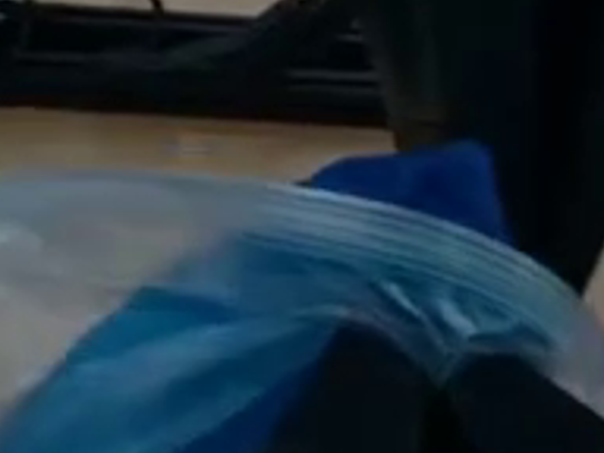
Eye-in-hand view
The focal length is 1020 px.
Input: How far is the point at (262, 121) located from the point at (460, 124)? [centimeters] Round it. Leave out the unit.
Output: 39
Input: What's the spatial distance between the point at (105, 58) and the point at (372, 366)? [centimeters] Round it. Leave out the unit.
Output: 44
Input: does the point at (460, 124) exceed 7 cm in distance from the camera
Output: yes
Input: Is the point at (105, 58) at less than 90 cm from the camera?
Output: yes
